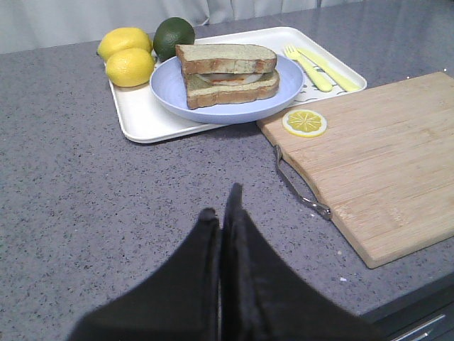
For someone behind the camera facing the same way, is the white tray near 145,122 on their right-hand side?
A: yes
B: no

B

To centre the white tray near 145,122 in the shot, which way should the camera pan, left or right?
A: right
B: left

B

